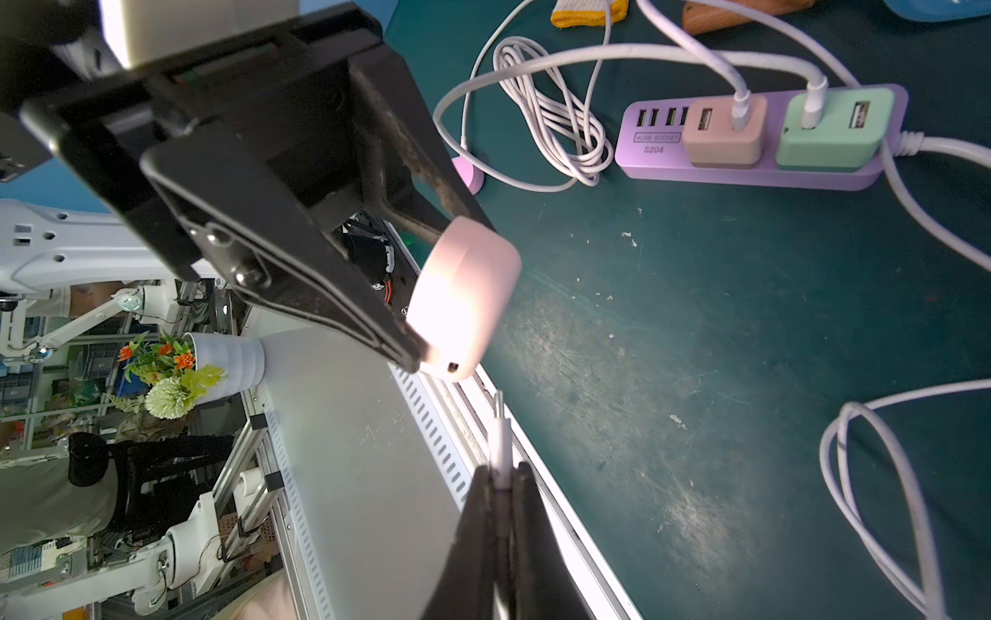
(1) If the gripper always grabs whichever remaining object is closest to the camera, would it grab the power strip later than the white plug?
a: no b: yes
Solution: b
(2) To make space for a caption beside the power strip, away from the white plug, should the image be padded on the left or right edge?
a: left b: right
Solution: b
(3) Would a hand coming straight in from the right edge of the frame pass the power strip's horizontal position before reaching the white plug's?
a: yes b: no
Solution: a
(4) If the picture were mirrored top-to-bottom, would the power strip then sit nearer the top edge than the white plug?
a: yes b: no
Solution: b
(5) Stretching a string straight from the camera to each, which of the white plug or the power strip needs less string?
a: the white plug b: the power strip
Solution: a
